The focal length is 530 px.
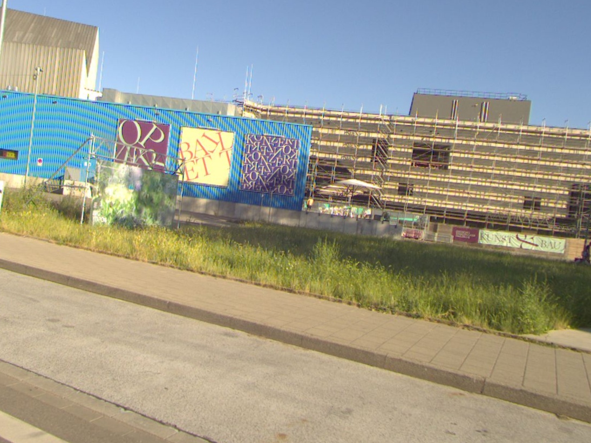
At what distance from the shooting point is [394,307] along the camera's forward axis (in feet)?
28.4

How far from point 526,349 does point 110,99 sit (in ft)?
152

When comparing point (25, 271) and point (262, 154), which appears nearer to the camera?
point (25, 271)

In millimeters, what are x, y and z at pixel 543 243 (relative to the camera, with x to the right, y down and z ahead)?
(31776, 2729, 72832)

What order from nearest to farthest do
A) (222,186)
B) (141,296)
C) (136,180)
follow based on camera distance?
(141,296) → (136,180) → (222,186)

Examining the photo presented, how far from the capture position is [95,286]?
7.79 meters

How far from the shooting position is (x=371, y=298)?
903 cm

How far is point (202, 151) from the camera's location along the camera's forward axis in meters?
42.7

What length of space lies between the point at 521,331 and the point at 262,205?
3526cm

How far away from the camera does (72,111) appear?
1672 inches

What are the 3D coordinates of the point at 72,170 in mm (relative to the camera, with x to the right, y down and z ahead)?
(-17794, -3891, 40885)

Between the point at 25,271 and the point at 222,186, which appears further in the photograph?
the point at 222,186

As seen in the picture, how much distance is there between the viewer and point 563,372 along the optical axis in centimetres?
635

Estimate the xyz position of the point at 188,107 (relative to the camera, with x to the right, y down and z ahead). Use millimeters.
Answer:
(-9951, -10187, 48473)

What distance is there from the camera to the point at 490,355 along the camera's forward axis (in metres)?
6.62

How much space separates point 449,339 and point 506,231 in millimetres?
71208

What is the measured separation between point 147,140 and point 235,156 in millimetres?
7352

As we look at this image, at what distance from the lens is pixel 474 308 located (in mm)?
8514

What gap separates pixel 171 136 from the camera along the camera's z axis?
1678 inches

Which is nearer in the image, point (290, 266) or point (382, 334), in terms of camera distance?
point (382, 334)

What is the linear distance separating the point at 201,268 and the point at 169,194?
30.6 ft

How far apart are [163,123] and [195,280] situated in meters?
35.7

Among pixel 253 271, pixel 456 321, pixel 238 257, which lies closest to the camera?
pixel 456 321
